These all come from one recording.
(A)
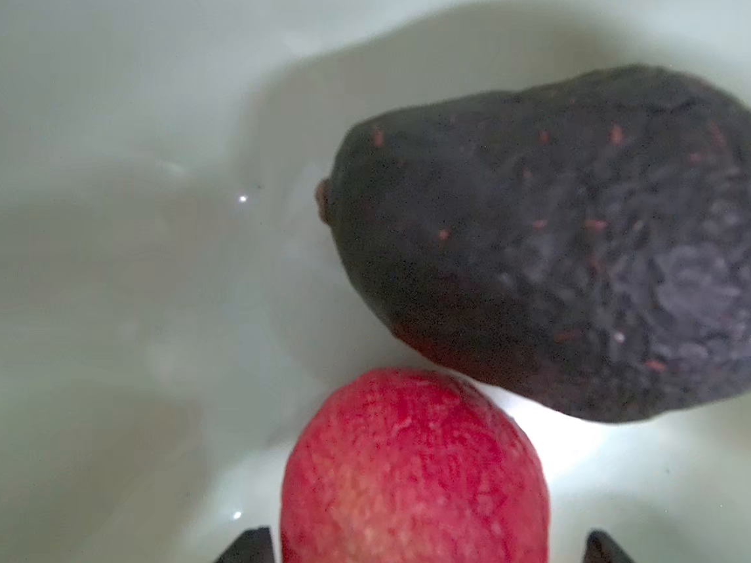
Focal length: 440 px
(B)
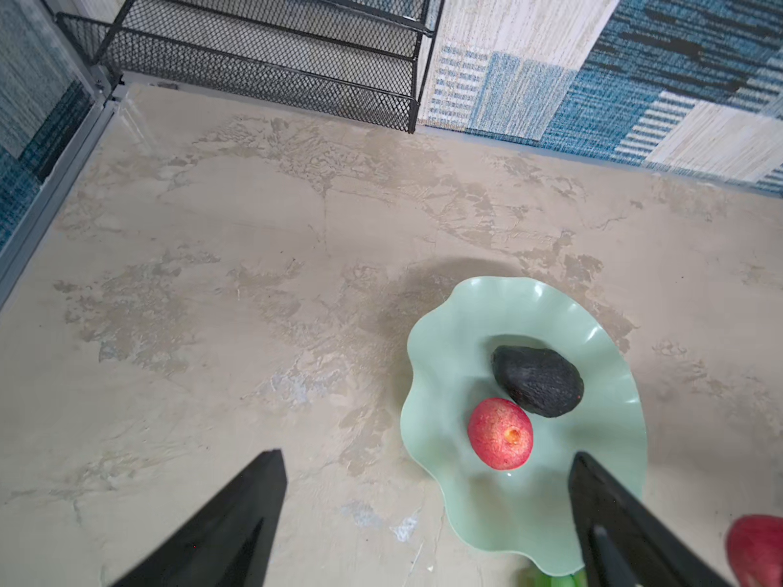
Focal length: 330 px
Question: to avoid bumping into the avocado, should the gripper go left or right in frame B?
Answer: left

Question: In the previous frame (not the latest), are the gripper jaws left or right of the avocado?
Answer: left

